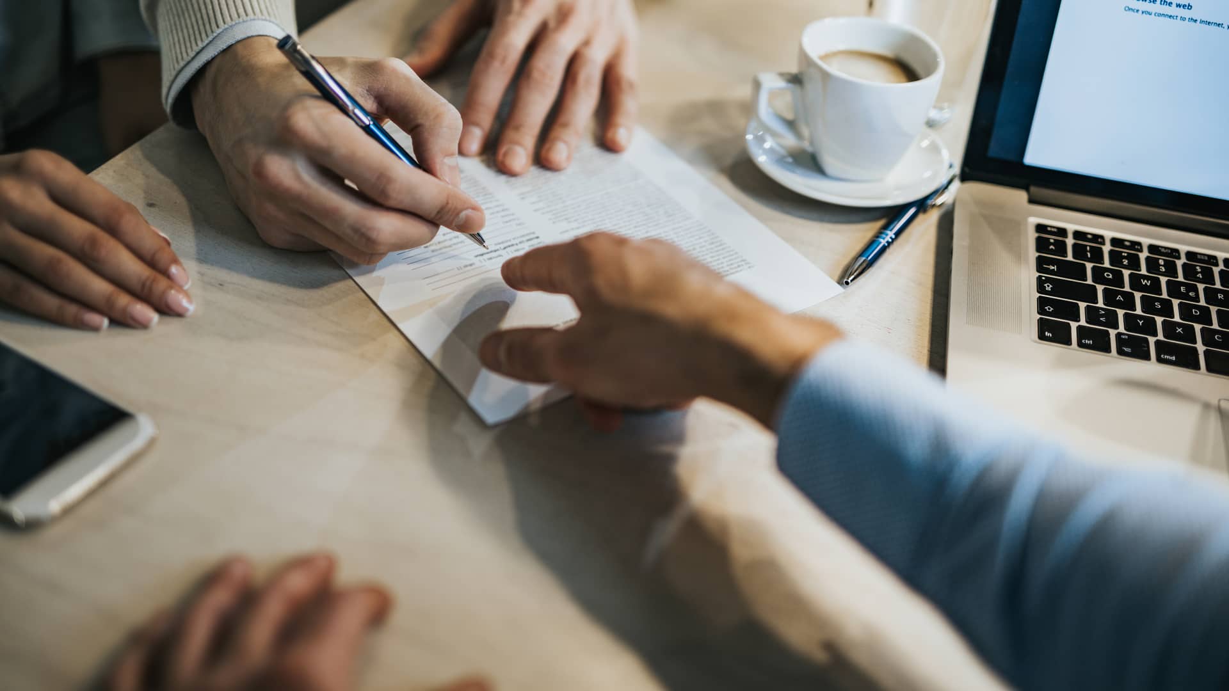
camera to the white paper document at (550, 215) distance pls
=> ~55.1 cm
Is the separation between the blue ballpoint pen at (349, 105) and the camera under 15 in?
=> No
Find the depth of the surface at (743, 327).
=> ~39.6 cm
